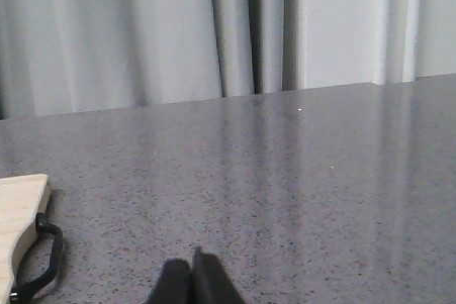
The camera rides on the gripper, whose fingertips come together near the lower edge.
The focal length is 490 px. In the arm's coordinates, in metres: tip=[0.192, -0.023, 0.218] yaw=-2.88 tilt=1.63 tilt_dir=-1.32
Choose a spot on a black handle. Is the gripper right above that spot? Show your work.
Black handle: pixel (57, 256)
Where the gripper would land: below the picture
Error right in the picture: about -0.101 m
Error up in the picture: about 0.196 m
Picture right, in the arm's axes = (cos(yaw), sin(yaw)) = (cos(-2.88), sin(-2.88)) = (-0.966, -0.259)
Picture up, in the arm's axes = (-sin(yaw), cos(yaw)) = (0.259, -0.966)
Move = error right * picture right + error up * picture up = -0.101 * (-0.966, -0.259) + 0.196 * (0.259, -0.966) = (0.148, -0.163) m
New position = tip + move = (0.192, -0.023) + (0.148, -0.163) = (0.340, -0.186) m
Length of the move = sqrt(0.148^2 + (-0.163)^2) = 0.220 m
Lined up (within 0.02 m)? 0.220 >= 0.02, so no
